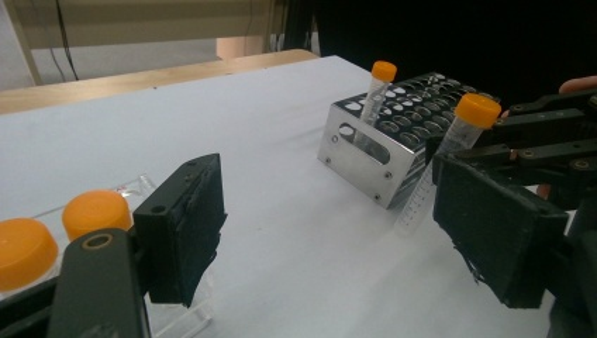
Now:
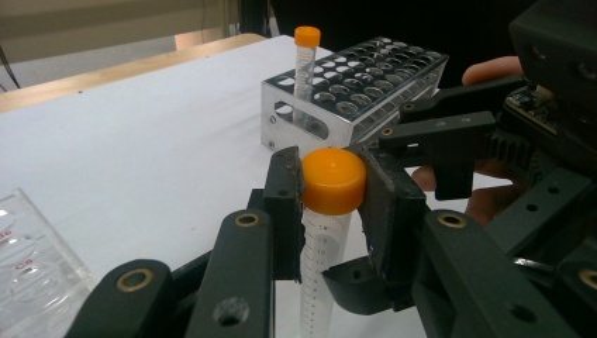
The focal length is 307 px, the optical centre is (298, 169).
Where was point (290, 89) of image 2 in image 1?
[357, 114]
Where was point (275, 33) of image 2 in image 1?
[316, 47]
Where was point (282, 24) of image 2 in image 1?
[324, 41]
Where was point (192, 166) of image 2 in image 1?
[256, 171]
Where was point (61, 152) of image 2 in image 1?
[142, 142]
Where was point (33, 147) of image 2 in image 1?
[118, 134]
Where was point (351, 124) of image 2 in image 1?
[413, 155]
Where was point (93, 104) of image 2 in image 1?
[167, 101]
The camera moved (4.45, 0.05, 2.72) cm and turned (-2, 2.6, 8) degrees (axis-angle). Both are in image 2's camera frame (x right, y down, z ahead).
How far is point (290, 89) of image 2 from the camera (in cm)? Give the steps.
In image 1: (357, 114)
Lens distortion: small
Corrected for the turn = (357, 114) rotated by (2, -2.6, -8) degrees = (334, 97)
Disparity in x = 334 - 290 = 44 px
Pixels from centre = 334 - 298 = 36 px
Depth = (focal length * move right - pixels from centre * move ahead) / disparity = (307 * 4.45 - 36 * 2.72) / 44 = (1366.15 - 97.92) / 44 = 1268.23 / 44 = 28.8 cm
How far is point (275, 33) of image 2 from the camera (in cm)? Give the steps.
In image 1: (316, 47)
Lens distortion: small
Corrected for the turn = (316, 47) rotated by (2, -2.6, -8) degrees = (284, 34)
Disparity in x = 284 - 275 = 9 px, too small to triangulate
Estimated depth ~ 156.1 cm
